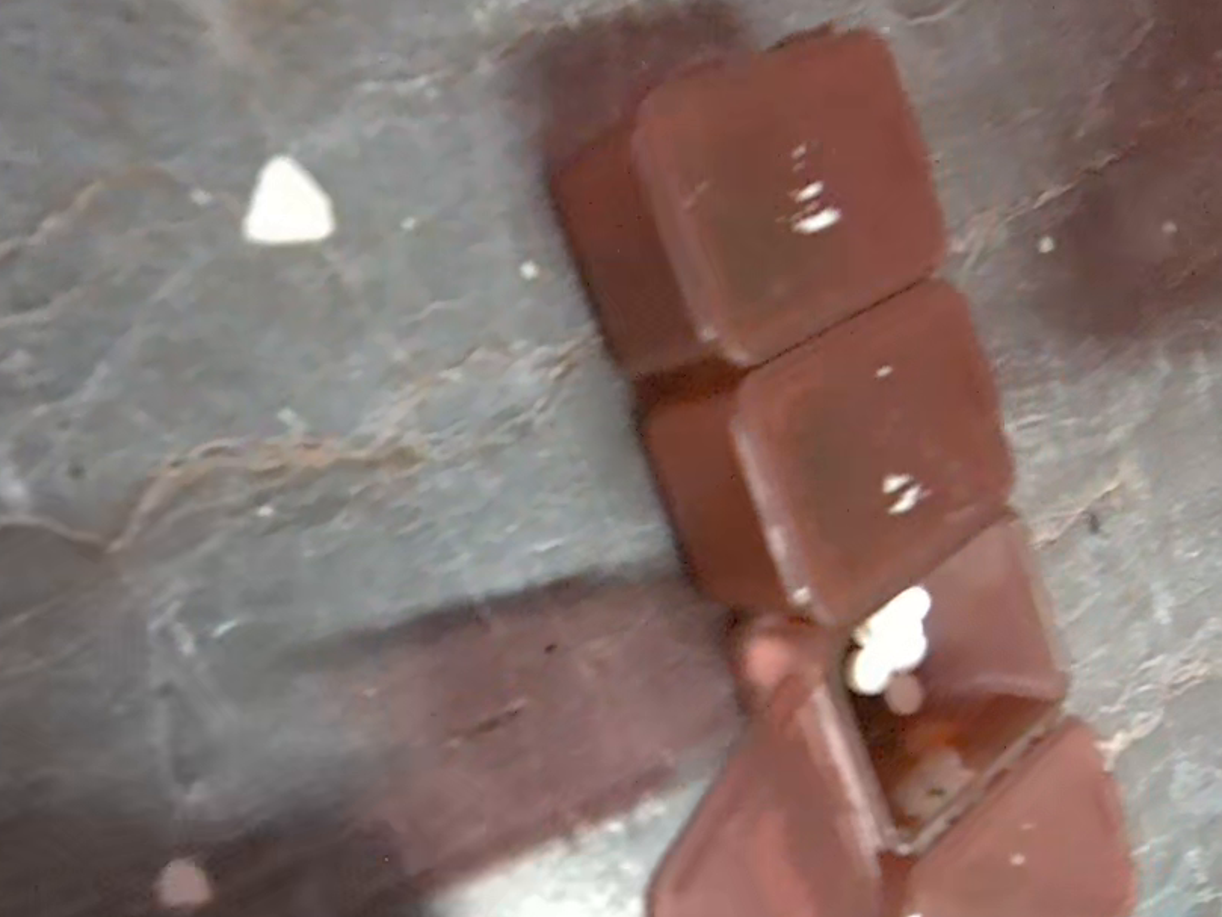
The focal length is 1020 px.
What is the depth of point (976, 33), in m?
0.165
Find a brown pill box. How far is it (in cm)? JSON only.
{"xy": [756, 210], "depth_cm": 10.9}
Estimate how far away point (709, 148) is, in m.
0.106
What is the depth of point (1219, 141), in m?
0.203
